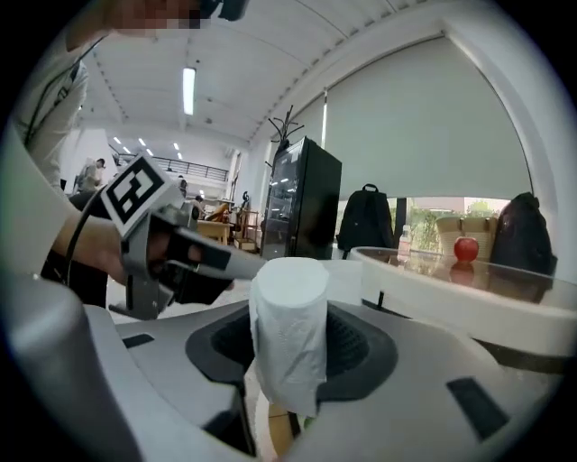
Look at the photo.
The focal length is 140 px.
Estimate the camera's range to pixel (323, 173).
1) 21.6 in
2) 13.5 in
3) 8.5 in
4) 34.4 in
4)
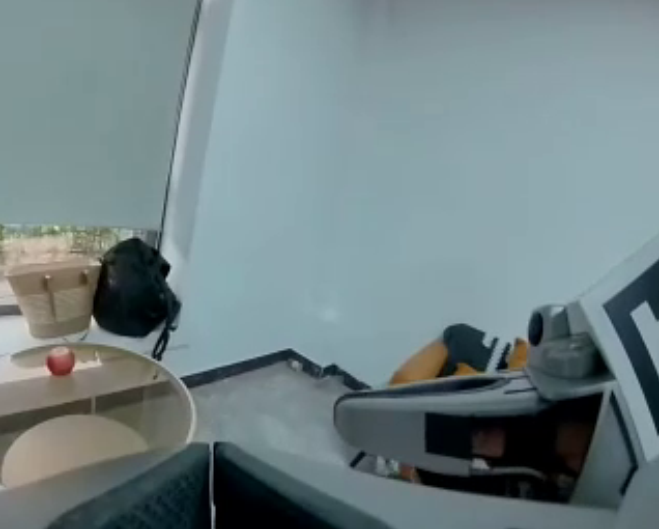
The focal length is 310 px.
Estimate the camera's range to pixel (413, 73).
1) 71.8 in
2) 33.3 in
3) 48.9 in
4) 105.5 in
1)
